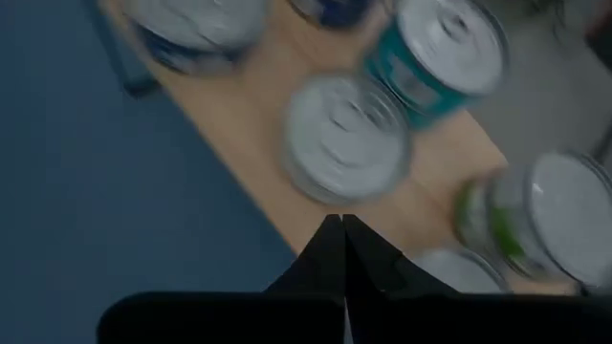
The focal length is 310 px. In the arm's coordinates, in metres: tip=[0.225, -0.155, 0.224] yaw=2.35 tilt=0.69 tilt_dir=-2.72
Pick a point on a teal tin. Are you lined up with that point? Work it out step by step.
Teal tin: pixel (438, 58)
Spot straight below the gripper: (284, 242)
Offset right in the image ≈ 0.084 m
Offset up in the image ≈ 0.111 m
Image right, in the arm's axes = (cos(yaw), sin(yaw)) = (cos(2.35), sin(2.35)) = (-0.703, 0.711)
Image up, in the arm's axes = (-sin(yaw), cos(yaw)) = (-0.711, -0.703)
Move = offset right * image right + offset up * image up = 0.084 * (-0.703, 0.711) + 0.111 * (-0.711, -0.703) = (-0.138, -0.018) m
Target = tip + move = (0.225, -0.155) + (-0.138, -0.018) = (0.087, -0.173) m
Length of the move = sqrt((-0.138)^2 + (-0.018)^2) = 0.139 m
Lined up (within 0.02 m)? 0.139 >= 0.02, so no
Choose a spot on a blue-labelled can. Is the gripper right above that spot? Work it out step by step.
Blue-labelled can: pixel (332, 13)
Spot straight below the gripper: (284, 242)
Offset right in the image ≈ 0.028 m
Offset up in the image ≈ 0.164 m
Image right, in the arm's axes = (cos(yaw), sin(yaw)) = (cos(2.35), sin(2.35)) = (-0.703, 0.711)
Image up, in the arm's axes = (-sin(yaw), cos(yaw)) = (-0.711, -0.703)
Move = offset right * image right + offset up * image up = 0.028 * (-0.703, 0.711) + 0.164 * (-0.711, -0.703) = (-0.136, -0.095) m
Target = tip + move = (0.225, -0.155) + (-0.136, -0.095) = (0.089, -0.250) m
Length of the move = sqrt((-0.136)^2 + (-0.095)^2) = 0.166 m
Lined up (within 0.02 m)? 0.166 >= 0.02, so no
